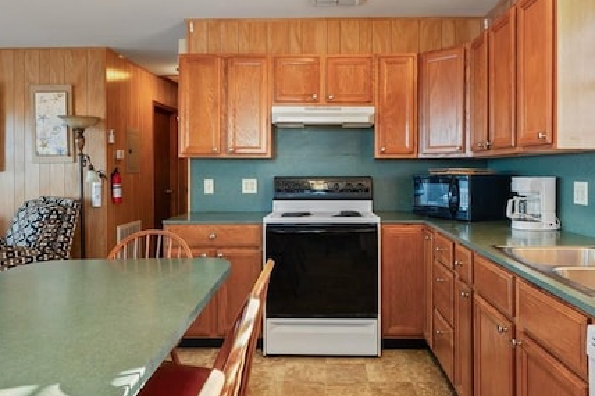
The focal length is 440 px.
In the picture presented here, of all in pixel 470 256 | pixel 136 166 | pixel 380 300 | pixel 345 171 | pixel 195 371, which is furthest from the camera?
pixel 136 166

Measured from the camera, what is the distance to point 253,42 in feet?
11.1

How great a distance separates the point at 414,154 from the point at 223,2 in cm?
179

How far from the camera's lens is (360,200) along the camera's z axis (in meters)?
3.45

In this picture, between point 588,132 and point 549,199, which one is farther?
point 549,199

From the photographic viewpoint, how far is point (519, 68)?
2.05 meters

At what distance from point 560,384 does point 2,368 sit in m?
1.45

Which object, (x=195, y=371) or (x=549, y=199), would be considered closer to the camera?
(x=195, y=371)

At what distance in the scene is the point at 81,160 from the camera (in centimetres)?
457

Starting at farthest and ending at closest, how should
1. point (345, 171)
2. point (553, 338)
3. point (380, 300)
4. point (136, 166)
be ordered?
1. point (136, 166)
2. point (345, 171)
3. point (380, 300)
4. point (553, 338)

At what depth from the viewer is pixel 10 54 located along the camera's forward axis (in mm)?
4564

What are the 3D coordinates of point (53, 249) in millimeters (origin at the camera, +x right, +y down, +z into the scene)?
(-2099, 432, 3912)

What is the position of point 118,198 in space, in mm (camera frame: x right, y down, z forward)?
(-1860, -12, 4670)

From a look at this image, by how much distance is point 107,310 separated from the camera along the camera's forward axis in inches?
52.5

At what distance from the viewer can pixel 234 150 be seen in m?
3.32

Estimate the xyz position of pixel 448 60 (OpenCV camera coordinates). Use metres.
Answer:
(1.07, -0.98, 3.00)

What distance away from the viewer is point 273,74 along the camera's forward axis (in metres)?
3.25

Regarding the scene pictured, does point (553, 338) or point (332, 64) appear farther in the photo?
point (332, 64)

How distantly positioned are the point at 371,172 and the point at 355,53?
963 mm

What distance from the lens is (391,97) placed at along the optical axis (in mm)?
3206

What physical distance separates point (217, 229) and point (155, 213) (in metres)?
3.17

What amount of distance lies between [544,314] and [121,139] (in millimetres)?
4593

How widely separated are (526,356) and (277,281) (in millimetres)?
1724
